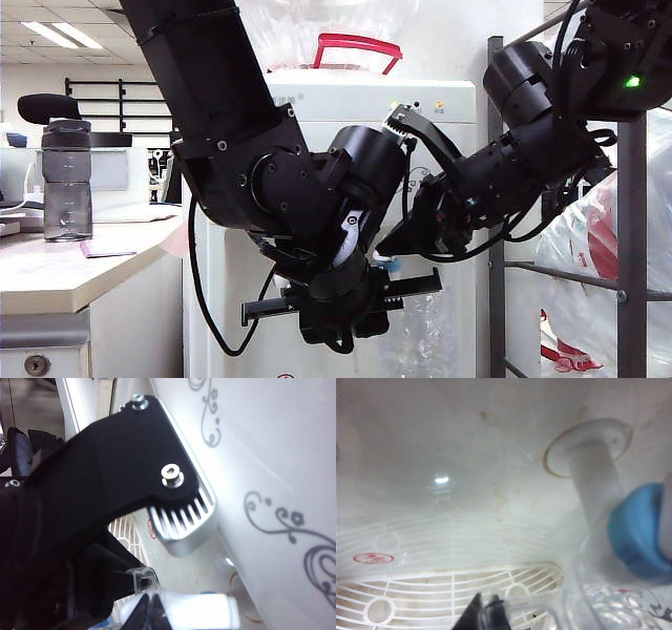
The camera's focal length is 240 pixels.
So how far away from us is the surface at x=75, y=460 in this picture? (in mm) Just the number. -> 98
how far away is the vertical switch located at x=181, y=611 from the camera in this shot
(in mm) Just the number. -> 100
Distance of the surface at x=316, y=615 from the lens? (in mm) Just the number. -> 74
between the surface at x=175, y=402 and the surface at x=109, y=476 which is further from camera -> surface at x=175, y=402
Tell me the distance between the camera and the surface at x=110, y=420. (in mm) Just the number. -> 98
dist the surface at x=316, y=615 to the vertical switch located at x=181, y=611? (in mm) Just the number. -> 49
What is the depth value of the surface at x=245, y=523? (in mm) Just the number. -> 94
